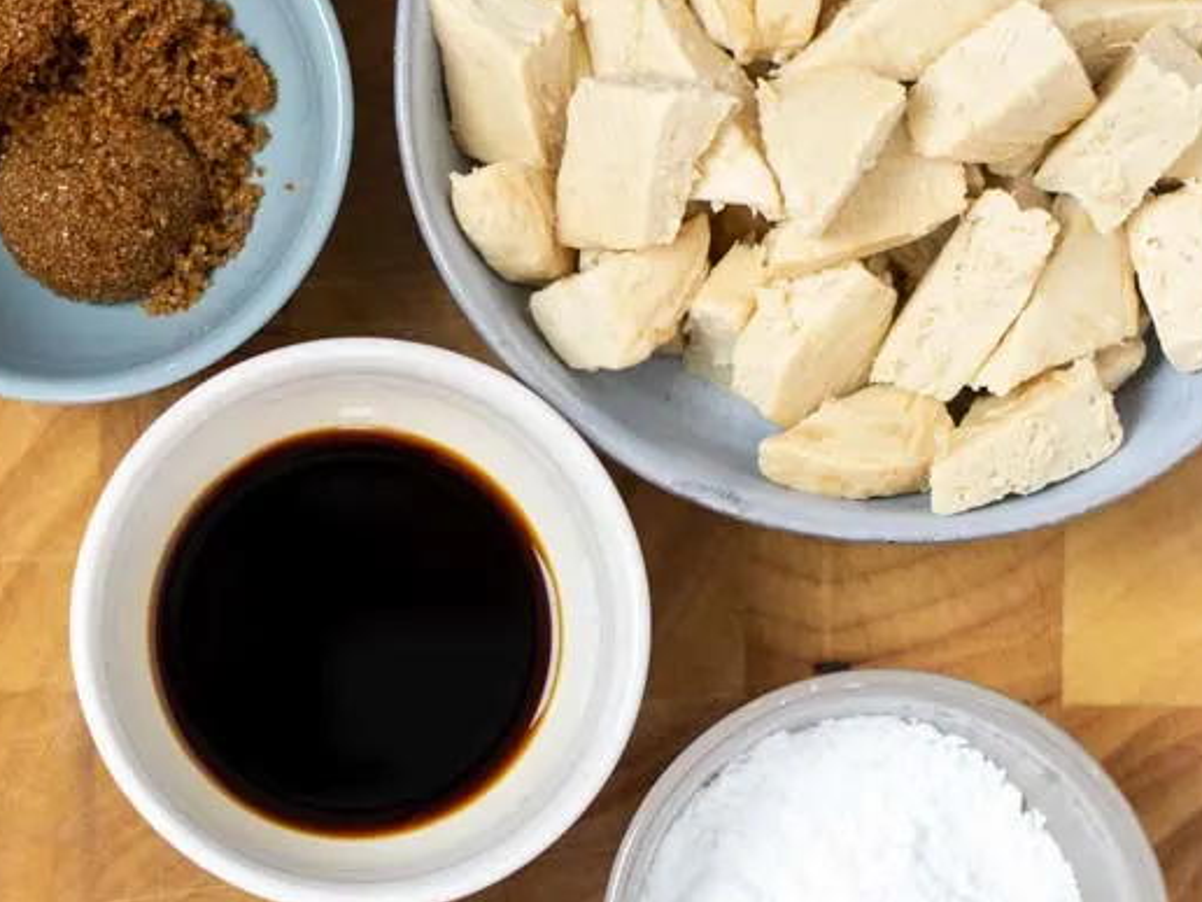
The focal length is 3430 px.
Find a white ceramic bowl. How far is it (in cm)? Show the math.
Pixel: (518, 471)
Edge pixels: (78, 572), (646, 667)
Size in the image = sqrt((646 - 78)**2 + (667 - 572)**2) = 576 px
Physical size ~ 10.5 cm
Distance from the camera = focal length * physical size / size in the image = 3430 * 10.5 / 576 = 62.5 cm
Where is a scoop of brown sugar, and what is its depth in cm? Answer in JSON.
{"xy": [92, 120], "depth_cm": 62.8}
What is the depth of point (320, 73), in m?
0.623
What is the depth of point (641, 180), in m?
0.602
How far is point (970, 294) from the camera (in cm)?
61.3
